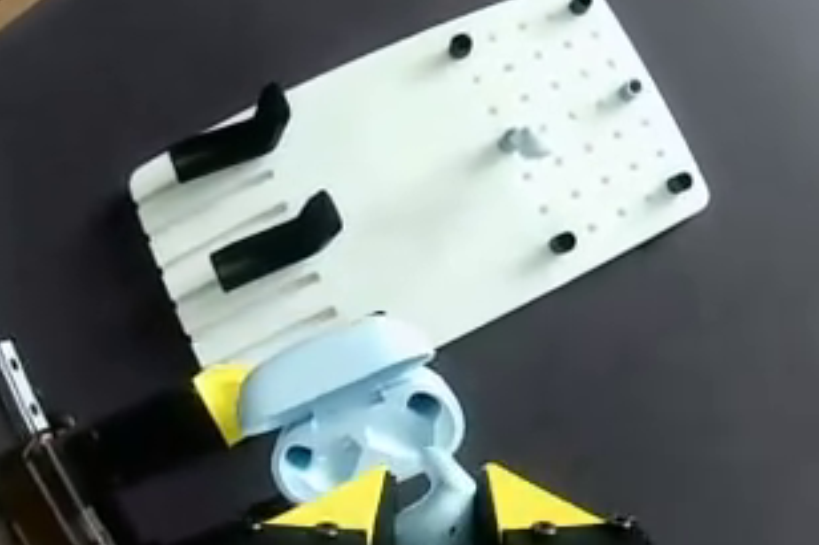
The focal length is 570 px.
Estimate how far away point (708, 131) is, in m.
0.31
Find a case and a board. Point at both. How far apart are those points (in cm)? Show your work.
Case: at (347, 405), depth ≈ 13.0 cm
Board: at (538, 195), depth ≈ 29.4 cm
Offset in the image plane ≈ 10.1 cm
Depth offset = 29.4 − 13.0 = 16.4 cm
Total distance = √(offset in the image plane² + depth offset²) = √(10.1² + 16.4²) = 19.3 cm
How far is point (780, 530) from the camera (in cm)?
30.5
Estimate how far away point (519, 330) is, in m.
0.29
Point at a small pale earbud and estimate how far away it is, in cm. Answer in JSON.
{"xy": [437, 519], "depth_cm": 10.3}
